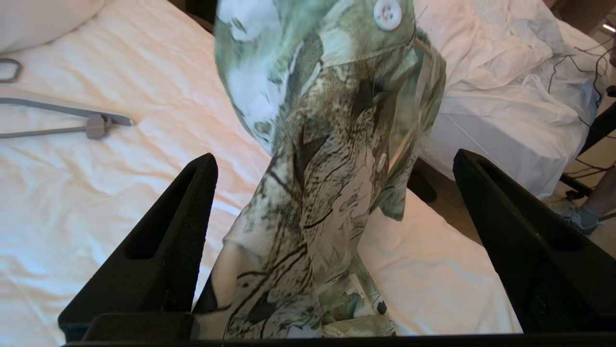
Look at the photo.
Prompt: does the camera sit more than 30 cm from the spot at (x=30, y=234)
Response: yes

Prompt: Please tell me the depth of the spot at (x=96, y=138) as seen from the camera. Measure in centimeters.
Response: About 55.1 cm from the camera.

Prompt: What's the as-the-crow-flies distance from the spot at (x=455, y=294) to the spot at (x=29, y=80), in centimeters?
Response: Around 87.2 cm.

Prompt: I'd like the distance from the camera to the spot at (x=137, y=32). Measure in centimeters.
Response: It's about 75.9 cm away.

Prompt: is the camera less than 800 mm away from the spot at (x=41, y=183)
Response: yes

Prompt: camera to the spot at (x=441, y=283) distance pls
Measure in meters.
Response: The depth is 0.500 m.

